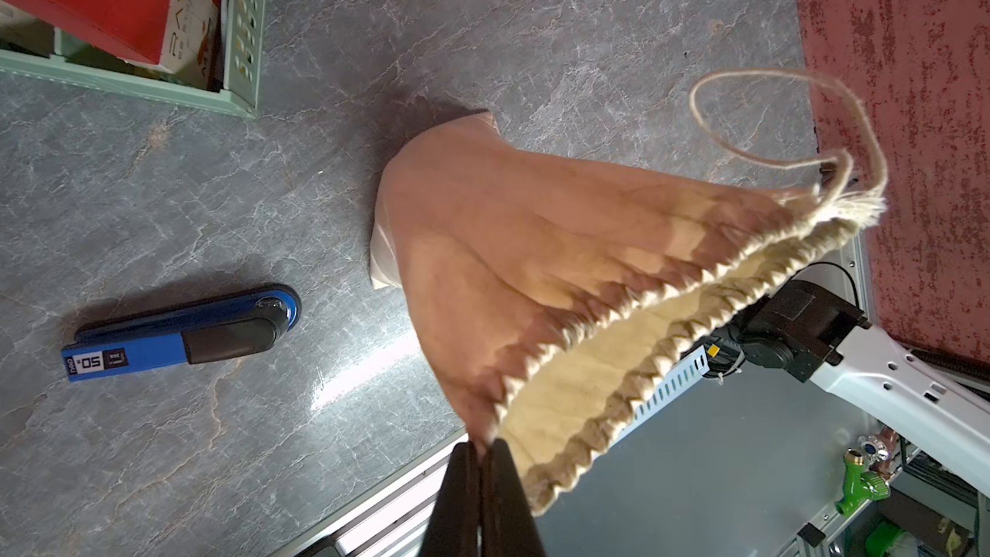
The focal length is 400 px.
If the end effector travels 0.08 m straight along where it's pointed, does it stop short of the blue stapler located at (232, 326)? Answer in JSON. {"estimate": true}
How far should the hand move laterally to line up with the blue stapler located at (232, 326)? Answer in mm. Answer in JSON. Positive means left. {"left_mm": 183}
